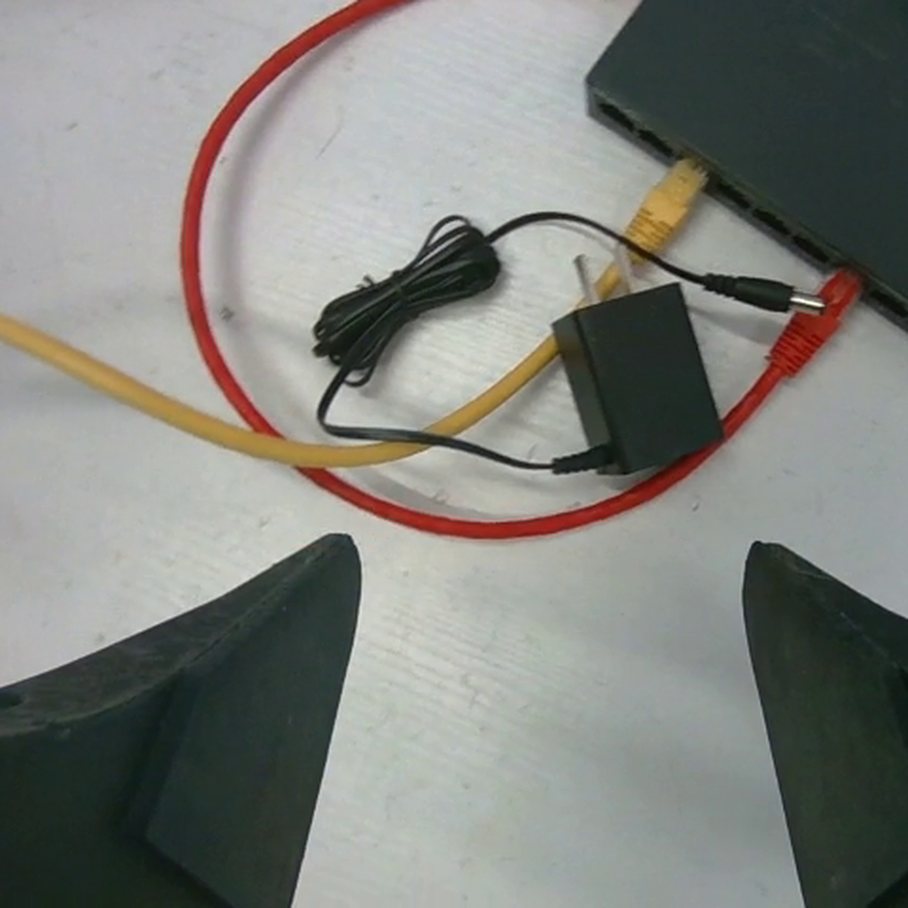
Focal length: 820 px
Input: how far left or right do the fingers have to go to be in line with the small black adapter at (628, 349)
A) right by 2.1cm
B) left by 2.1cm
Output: A) right by 2.1cm
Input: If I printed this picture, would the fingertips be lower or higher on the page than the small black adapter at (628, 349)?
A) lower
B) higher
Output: A) lower
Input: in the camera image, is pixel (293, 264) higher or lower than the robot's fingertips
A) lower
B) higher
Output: B) higher
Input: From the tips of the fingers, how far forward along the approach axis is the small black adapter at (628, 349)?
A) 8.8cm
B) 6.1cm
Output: A) 8.8cm
